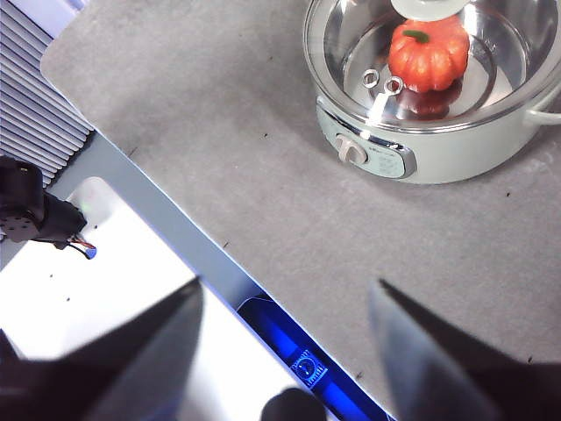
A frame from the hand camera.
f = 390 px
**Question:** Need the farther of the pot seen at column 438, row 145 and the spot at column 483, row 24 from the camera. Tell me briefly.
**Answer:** Probably the spot at column 483, row 24.

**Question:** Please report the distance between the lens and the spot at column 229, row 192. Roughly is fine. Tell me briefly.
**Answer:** Around 525mm.

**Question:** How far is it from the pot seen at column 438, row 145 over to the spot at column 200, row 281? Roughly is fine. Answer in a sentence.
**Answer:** The distance is about 311mm.

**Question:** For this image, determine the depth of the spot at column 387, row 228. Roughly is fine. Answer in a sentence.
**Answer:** Its depth is about 451mm.

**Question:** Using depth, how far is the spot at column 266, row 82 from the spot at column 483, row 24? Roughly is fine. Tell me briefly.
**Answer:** Roughly 277mm in a straight line.

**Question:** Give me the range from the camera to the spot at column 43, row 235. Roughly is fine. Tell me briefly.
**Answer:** About 512mm.

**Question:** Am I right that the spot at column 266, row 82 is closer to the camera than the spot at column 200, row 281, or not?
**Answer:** No.

